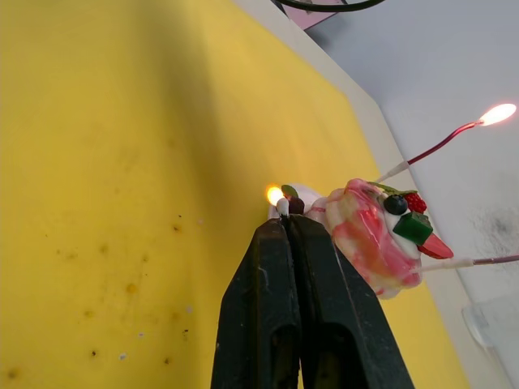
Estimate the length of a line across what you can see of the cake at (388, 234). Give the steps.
Physical size ≈ 6.9 cm
Edges: (346, 185), (418, 268)
Size in the image = √((418 - 346)² + (268 - 185)²) = 110 px
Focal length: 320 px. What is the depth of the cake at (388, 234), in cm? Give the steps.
Distance from the camera = focal length × physical size / size in the image = 320 × 6.9 / 110 = 20.1 cm
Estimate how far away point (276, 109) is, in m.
0.334
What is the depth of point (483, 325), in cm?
59.1
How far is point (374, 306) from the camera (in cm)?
6.5
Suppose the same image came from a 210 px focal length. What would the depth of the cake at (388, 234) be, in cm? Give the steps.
Distance from the camera = focal length × physical size / size in the image = 210 × 6.9 / 110 = 13.2 cm
